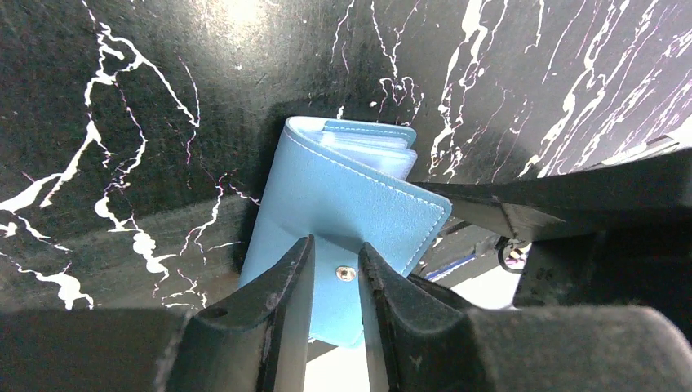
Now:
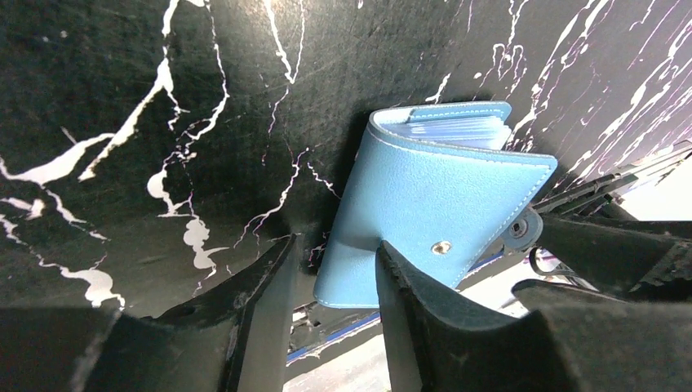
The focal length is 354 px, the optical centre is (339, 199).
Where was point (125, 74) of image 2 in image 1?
[63, 133]
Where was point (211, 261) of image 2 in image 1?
[163, 266]
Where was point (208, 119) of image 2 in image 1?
[134, 158]
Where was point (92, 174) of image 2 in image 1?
[50, 202]
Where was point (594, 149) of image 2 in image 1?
[541, 153]
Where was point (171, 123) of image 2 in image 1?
[105, 163]
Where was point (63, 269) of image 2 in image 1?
[37, 274]
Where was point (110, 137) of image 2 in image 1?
[59, 176]
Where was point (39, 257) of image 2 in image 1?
[18, 265]
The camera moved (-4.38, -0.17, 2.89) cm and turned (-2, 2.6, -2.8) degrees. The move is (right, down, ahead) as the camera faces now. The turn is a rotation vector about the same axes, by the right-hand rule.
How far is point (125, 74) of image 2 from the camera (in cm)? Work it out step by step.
Same point in image 1: (63, 133)
Lens distortion: small
With the camera's turn undone = (63, 133) rotated by (2, -2.6, 2.8) degrees = (38, 103)
Parallax in x = 38 − 125 = -87 px
Pixels from centre = 38 − 339 = -301 px
Depth = (focal length × move right − pixels from centre × move ahead) ÷ parallax = (354 × (-4.38) − (-301) × 2.89) ÷ (-87) = (-1550.52 − (-869.89)) ÷ (-87) = -680.63 ÷ (-87) = 7.8 cm
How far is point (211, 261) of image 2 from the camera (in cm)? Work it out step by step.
Same point in image 1: (163, 266)
Lens distortion: small
With the camera's turn undone = (163, 266) rotated by (2, -2.6, 2.8) degrees = (141, 246)
Parallax in x = 141 − 211 = -70 px
Pixels from centre = 141 − 339 = -198 px
Depth = (focal length × move right − pixels from centre × move ahead) ÷ parallax = (354 × (-4.38) − (-198) × 2.89) ÷ (-70) = (-1550.52 − (-572.22)) ÷ (-70) = -978.3 ÷ (-70) = 14.0 cm
